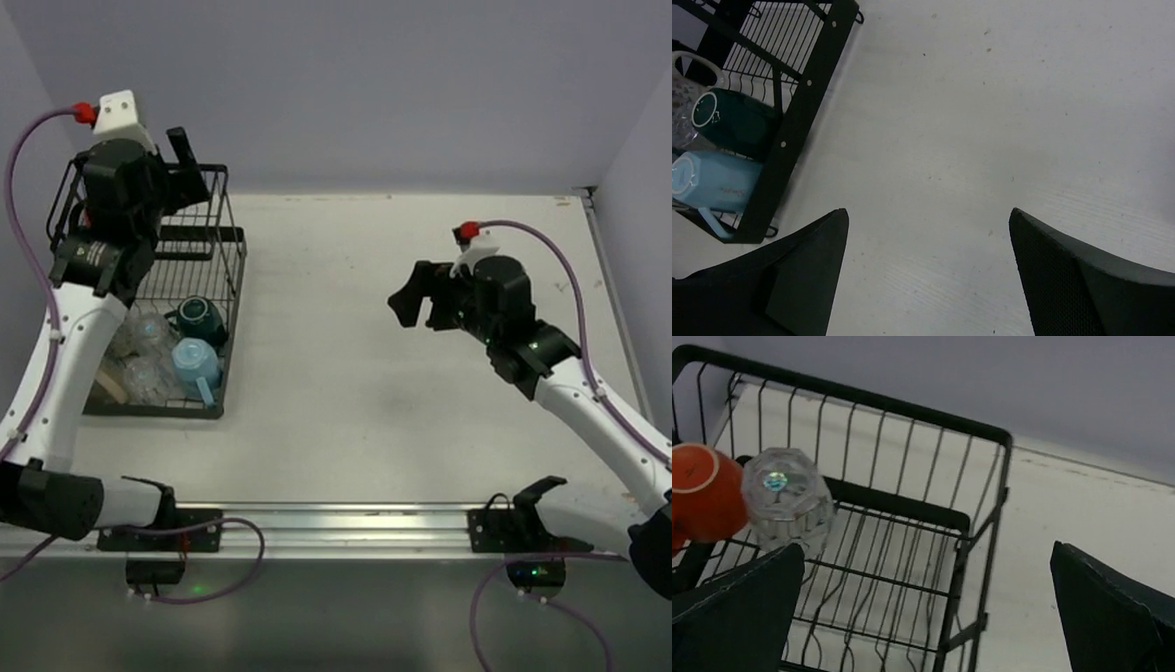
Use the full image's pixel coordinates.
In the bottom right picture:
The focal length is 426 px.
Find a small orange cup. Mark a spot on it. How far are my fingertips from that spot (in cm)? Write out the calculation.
Where the fingertips would meet: at (923, 576), depth ≈ 14.8 cm
Small orange cup: at (694, 496), depth ≈ 26.8 cm
Forward = object depth - fingertip depth = 26.8 - 14.8 = 12.0 cm
Right of the fingertips ≈ -15.3 cm
Down from the fingertips ≈ -3.0 cm
Straight-line distance = √(forward² + right² + down²) = √(12.0² + (-15.3)² + (-3.0)²) = 19.7 cm
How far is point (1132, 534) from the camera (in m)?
0.59
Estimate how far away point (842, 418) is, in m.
0.60
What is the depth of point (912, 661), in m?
0.47
